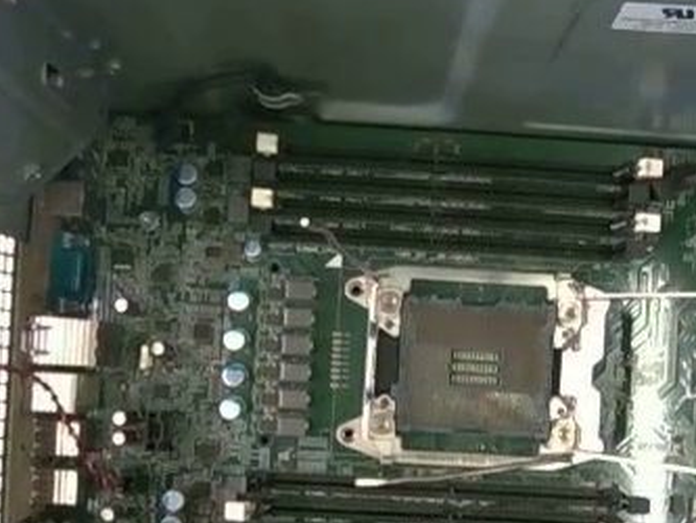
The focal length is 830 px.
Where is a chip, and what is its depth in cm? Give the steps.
Position in the image: (477, 362)
Edges: (399, 364), (551, 374)
Apparent size = sqrt((551 - 399)^2 + (374 - 364)^2) = 152 px
True size: about 5.9 cm
Distance = focal length * true size / apparent size = 830 * 5.9 / 152 = 32.2 cm
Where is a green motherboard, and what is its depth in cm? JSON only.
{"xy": [352, 316], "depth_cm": 31.9}
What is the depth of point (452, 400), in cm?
31.8
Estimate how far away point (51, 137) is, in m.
0.248
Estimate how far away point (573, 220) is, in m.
0.318
